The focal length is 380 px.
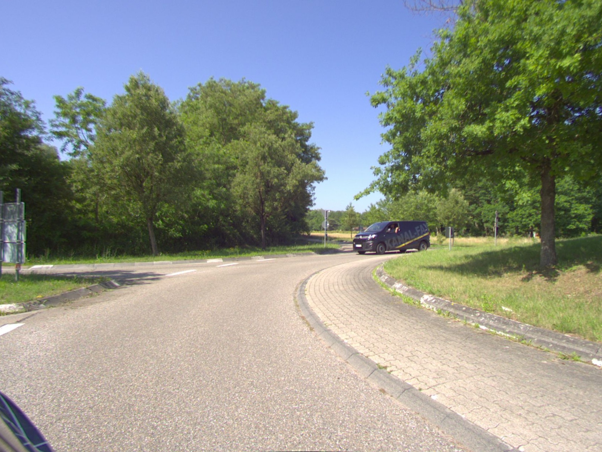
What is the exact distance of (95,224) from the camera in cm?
2284

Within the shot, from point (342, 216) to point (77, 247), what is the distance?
147 ft

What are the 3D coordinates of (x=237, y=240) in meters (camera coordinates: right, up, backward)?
(-4.82, -1.08, -28.54)

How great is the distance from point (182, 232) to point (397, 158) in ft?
59.4

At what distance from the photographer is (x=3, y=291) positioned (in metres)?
7.76

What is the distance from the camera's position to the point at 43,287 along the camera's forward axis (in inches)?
334

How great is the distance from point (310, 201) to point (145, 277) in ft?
40.5

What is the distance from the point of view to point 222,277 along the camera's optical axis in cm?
1189

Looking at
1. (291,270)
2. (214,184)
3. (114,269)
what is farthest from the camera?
(214,184)

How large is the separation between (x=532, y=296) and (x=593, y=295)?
1.04 metres

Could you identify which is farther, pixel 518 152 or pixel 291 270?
pixel 291 270

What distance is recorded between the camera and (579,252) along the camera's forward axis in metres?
9.07

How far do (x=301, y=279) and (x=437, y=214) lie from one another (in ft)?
119

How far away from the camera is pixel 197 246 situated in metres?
25.4

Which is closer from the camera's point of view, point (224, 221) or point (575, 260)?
point (575, 260)

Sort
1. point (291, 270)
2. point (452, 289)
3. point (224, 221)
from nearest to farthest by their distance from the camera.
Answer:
point (452, 289) → point (291, 270) → point (224, 221)

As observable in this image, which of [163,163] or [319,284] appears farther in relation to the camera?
[163,163]

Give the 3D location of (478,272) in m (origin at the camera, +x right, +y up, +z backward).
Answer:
(4.58, -1.16, -9.62)

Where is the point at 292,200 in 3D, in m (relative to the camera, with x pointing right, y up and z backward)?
(-0.49, 1.49, -22.38)

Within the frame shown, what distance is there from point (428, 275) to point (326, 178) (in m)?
14.5

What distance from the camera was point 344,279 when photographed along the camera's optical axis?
398 inches

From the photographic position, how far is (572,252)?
9207 millimetres

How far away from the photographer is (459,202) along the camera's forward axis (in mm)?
37434
